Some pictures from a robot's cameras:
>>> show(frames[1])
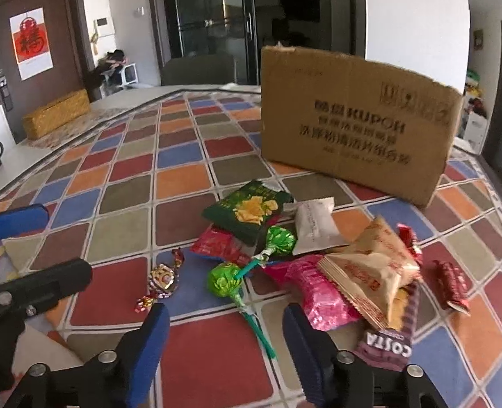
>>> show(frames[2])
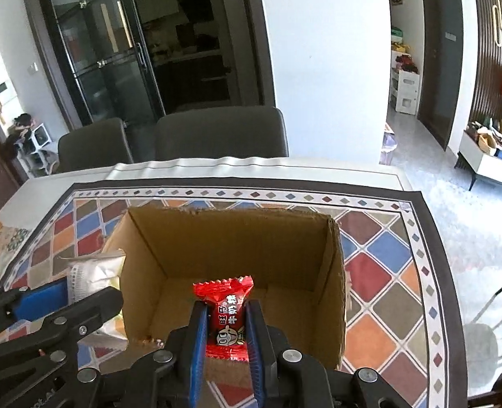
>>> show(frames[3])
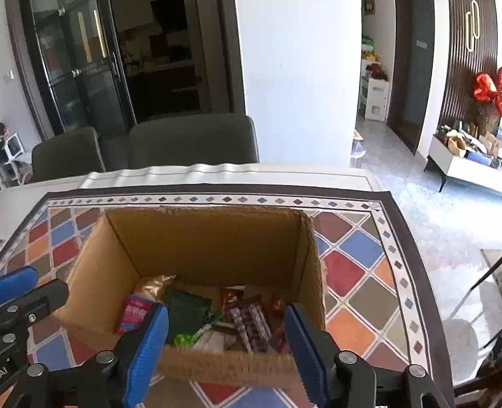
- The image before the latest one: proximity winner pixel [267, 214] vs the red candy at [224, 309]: The red candy at [224, 309].
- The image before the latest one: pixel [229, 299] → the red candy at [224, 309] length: 0.005 metres.
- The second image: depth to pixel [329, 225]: 0.230 metres.
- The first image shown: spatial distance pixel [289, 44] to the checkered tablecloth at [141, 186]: 3.692 metres.
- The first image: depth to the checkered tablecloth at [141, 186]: 0.301 metres.
